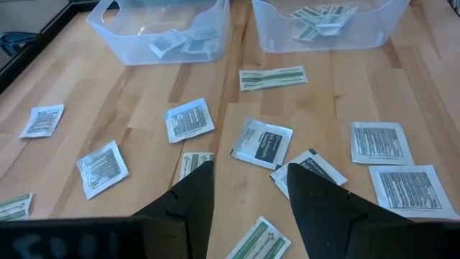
If I tell you to grab whichever is farther right in the image, which do you take, the white packet at (101, 166) or the green-and-white strip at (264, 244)?
Answer:
the green-and-white strip
Which side of the white packet at (101, 166), left or right from the camera's view, is farther from the green-and-white strip for a hand to reach in?
Answer:
left
